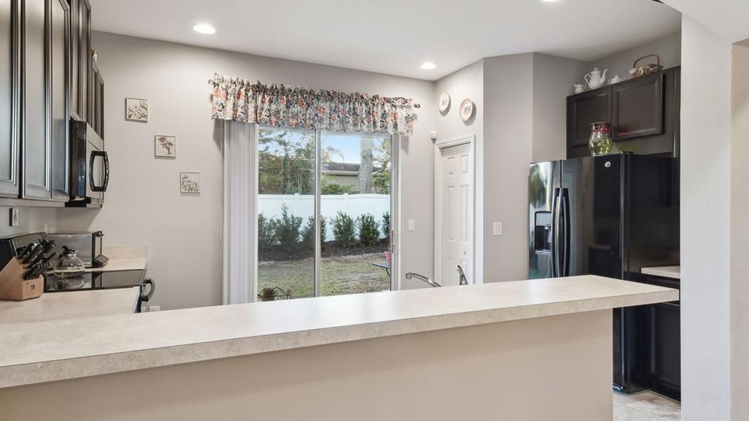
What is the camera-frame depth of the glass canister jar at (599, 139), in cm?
384.2
